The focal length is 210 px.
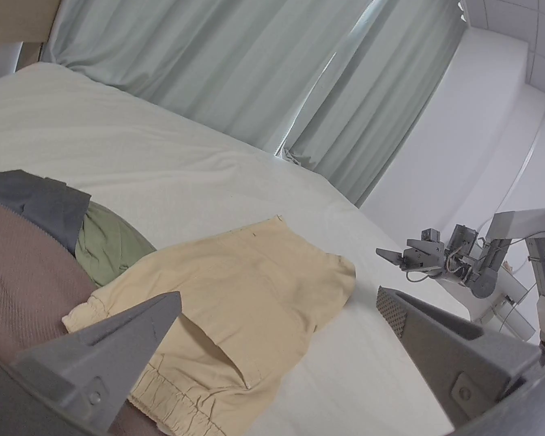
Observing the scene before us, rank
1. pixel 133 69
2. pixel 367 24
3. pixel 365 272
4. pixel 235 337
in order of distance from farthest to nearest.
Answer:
pixel 367 24 → pixel 133 69 → pixel 365 272 → pixel 235 337

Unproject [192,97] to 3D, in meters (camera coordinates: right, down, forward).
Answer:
(-0.425, -0.615, 0.943)

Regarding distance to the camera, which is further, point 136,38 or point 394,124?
point 394,124

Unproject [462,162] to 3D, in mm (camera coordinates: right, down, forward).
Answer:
(1901, -487, 1599)

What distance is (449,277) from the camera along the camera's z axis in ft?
1.165

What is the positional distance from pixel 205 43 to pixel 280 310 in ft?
3.696

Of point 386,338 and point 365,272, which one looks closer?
point 386,338

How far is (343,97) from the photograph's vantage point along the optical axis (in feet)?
4.233

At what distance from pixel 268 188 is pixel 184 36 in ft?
2.750

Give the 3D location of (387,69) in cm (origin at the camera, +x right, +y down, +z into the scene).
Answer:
(92.3, -114.7, 127.8)

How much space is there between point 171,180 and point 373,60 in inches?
62.66

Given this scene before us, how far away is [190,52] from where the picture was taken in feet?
2.593

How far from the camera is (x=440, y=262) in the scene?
34.7cm

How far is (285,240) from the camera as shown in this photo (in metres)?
0.481

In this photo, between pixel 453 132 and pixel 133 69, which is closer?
pixel 133 69

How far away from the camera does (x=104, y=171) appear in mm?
310

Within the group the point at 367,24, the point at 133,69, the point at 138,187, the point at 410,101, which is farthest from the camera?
the point at 410,101

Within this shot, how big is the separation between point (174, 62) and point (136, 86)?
0.220m

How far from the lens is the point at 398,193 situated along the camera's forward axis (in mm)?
2036

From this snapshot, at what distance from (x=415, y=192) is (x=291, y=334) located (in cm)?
227.8

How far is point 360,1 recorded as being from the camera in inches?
33.23

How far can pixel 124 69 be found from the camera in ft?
2.235

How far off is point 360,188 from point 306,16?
168.7 centimetres
